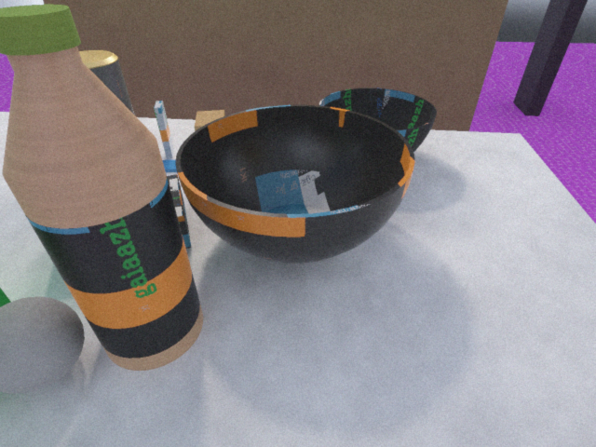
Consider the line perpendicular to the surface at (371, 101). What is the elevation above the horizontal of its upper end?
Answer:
15 deg.
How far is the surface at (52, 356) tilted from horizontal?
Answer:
75 deg.
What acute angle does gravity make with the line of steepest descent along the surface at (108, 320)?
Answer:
0 deg.
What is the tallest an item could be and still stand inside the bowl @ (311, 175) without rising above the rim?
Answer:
3.3 inches.
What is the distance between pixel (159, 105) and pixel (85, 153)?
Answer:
12.3 inches.
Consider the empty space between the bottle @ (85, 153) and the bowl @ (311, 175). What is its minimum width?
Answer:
0.8 inches.
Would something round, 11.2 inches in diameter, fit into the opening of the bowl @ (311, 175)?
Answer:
Nope.
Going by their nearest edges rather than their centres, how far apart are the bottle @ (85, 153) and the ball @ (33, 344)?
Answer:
0.2 inches.
